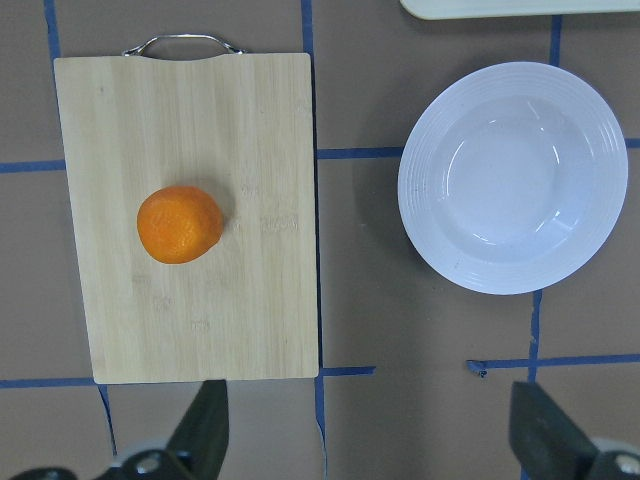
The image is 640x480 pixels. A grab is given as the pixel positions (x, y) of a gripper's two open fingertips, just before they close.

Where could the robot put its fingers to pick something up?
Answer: [[152, 180], [207, 262]]

